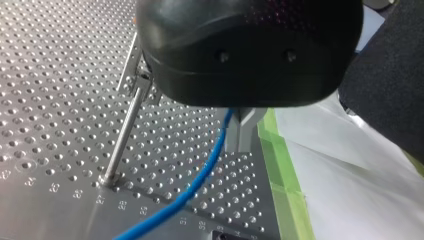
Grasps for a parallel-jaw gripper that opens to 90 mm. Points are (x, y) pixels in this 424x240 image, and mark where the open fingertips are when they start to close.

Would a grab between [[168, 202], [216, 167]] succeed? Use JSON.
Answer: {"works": true}

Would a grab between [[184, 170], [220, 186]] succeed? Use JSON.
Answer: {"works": true}

